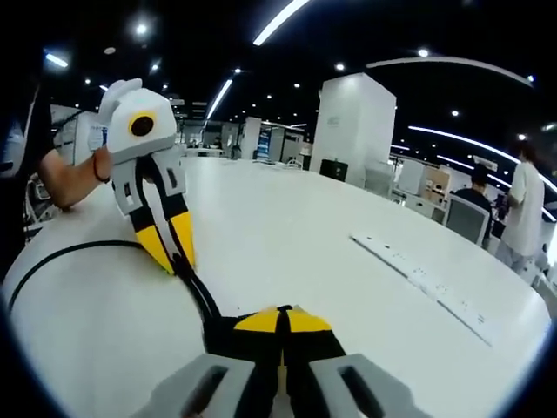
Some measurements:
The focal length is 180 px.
(1) Please report how much more distance separates the camera from the spot at (312, 170) than from the spot at (368, 172). Give it in m. Roughly is fine.
Solution: 1.0 metres
(2) Depth of the spot at (252, 105) from the viewer? Give it in m. Roughly is fine.
Solution: 4.7 metres
(3) What distance separates the spot at (429, 240) from the camera? Give it in m. Roughly is fine.
Solution: 0.3 metres
(4) From this vantage point, how far off is the spot at (218, 114)? Give it in m. Roughly is fine.
Solution: 5.0 metres
(5) How far into the scene is the spot at (380, 98), counting from the camera? Give it in m. Roughly is fine.
Solution: 2.2 metres
